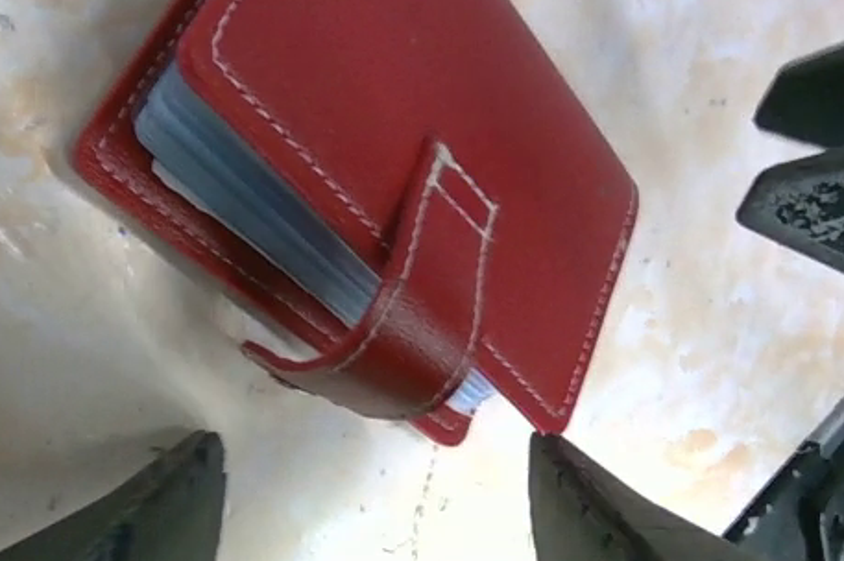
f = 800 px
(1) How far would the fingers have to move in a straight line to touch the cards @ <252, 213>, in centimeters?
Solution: 4.9
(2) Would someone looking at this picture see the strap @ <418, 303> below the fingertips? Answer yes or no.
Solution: No.
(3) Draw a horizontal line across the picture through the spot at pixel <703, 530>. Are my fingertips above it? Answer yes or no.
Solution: Yes.
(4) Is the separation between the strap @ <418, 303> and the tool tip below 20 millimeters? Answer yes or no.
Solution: No.
